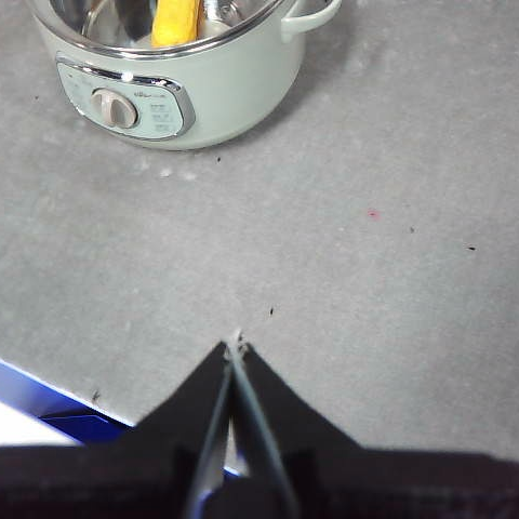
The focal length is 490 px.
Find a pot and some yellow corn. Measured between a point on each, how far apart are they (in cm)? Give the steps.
Pot: pixel (194, 94), depth ≈ 39.6 cm
Yellow corn: pixel (175, 26), depth ≈ 43.5 cm
Offset in the image plane ≈ 7.6 cm
Depth offset = 43.5 − 39.6 = 3.9 cm
Straight-line distance = √(offset in the image plane² + depth offset²) = √(7.6² + 3.9²) = 8.5 cm
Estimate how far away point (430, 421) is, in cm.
38.1
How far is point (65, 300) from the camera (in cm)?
43.5
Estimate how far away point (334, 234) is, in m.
0.45
